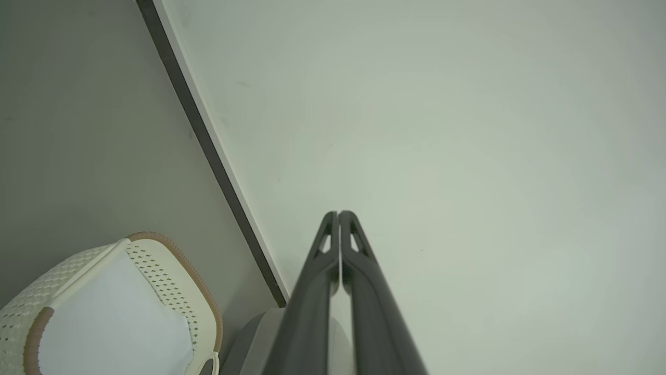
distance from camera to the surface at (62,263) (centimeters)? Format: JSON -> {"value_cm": 34.5}
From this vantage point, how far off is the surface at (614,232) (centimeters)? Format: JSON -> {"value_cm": 72.2}
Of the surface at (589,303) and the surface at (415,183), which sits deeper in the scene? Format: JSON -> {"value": "surface at (589,303)"}
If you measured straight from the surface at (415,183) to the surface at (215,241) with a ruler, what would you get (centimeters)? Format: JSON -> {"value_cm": 61.3}
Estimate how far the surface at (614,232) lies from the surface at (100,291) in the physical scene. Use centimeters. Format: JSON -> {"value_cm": 126.3}
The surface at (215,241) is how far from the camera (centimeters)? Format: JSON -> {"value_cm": 75.1}
